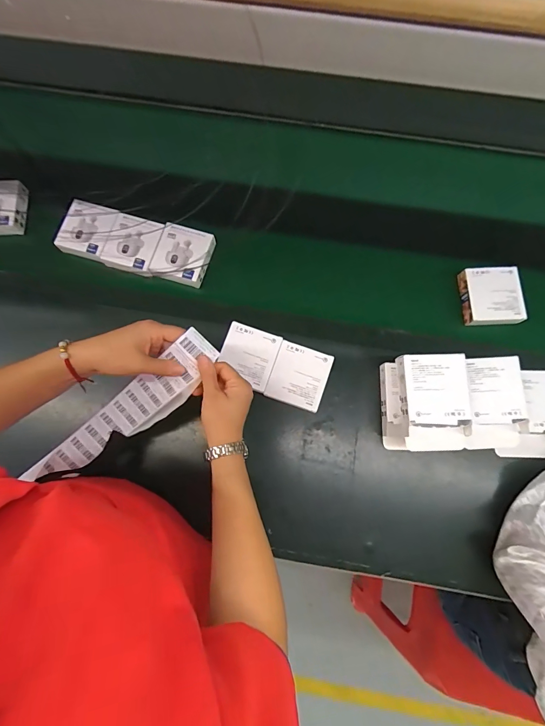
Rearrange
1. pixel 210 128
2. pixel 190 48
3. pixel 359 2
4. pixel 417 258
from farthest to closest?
pixel 210 128, pixel 417 258, pixel 190 48, pixel 359 2

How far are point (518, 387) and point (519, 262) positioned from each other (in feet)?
0.854

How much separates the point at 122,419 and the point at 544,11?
542 mm

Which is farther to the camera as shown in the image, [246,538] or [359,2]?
[246,538]

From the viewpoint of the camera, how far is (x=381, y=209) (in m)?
0.667

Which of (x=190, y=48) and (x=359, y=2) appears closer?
(x=359, y=2)

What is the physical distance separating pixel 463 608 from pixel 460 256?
2.186 feet

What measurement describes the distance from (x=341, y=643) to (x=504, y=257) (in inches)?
49.28

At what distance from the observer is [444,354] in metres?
0.506

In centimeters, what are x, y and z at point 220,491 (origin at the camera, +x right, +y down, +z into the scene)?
(-6.0, 14.7, 39.4)

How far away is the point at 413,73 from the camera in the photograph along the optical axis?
0.204 m

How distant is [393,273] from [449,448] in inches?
14.40

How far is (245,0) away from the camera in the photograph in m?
0.180

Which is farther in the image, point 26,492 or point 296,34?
point 26,492

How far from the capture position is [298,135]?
2.464ft

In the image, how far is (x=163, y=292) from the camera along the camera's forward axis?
2.018 ft

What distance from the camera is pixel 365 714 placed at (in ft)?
4.518

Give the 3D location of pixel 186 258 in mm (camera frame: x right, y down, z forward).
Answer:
(-151, -184, 608)

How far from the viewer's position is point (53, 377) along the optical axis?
1.277 feet

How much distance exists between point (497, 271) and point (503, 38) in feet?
1.651

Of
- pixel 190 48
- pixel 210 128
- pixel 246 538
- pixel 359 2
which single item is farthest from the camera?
pixel 210 128

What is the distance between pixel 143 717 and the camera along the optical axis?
15.7cm

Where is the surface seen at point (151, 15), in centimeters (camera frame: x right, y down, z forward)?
(-6.8, -19.5, 19.4)
